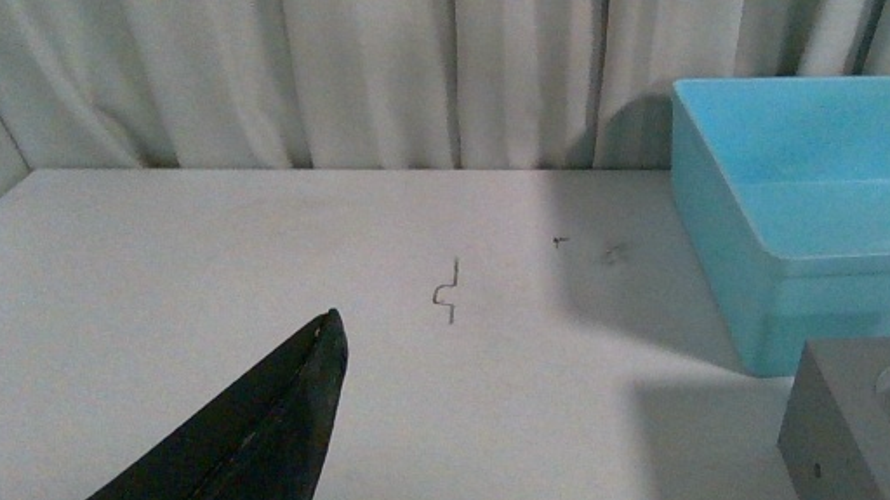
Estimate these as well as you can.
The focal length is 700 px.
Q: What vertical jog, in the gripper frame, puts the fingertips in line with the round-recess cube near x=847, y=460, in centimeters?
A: Down by 19.1 centimeters
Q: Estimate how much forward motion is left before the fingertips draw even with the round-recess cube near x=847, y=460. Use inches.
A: 4.8 inches
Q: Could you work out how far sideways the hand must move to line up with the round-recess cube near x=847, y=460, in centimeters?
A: Right by 12.2 centimeters
